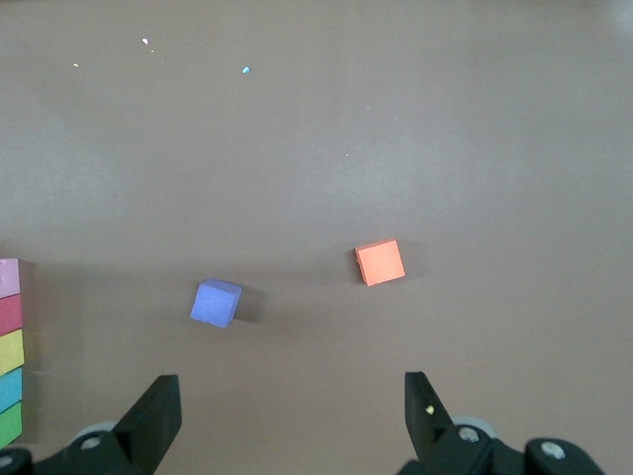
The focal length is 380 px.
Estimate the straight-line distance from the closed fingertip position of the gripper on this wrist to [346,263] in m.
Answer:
0.505

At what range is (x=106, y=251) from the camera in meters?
0.667

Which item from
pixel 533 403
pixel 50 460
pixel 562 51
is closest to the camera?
pixel 50 460

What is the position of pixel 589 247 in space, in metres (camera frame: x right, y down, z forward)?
(0.470, 0.015, 0.657)

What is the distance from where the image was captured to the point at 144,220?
2.173 ft

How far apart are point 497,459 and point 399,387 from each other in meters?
0.625

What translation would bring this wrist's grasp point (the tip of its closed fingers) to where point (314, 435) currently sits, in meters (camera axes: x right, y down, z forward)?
(0.002, 0.296, 0.525)

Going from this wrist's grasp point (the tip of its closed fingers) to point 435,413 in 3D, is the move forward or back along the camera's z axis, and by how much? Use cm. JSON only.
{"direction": "back", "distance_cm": 4.6}

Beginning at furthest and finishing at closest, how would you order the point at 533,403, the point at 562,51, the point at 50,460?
the point at 533,403
the point at 562,51
the point at 50,460

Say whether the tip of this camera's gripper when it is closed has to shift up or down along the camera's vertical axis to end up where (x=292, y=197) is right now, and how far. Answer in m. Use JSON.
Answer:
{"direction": "up", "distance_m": 0.131}

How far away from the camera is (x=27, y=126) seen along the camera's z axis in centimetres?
65.2

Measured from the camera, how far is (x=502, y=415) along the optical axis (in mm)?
681

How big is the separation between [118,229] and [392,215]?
18.76 inches

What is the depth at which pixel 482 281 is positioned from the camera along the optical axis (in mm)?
664

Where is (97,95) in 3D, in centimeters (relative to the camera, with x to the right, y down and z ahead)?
(-37.8, -24.5, 64.7)

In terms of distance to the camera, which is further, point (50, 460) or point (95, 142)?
point (95, 142)

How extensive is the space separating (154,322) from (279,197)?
31.3cm

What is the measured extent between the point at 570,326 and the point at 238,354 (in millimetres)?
587

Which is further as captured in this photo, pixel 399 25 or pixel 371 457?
pixel 371 457

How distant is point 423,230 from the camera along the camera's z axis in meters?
0.659

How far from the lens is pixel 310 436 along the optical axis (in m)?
0.689

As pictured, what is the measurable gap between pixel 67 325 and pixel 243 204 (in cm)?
38.5

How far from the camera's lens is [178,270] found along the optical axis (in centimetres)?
66.8

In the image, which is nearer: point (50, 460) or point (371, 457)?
point (50, 460)

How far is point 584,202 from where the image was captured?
2.136ft

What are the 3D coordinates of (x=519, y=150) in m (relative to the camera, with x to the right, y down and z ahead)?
(0.342, -0.150, 0.646)

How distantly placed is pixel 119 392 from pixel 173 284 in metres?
0.225
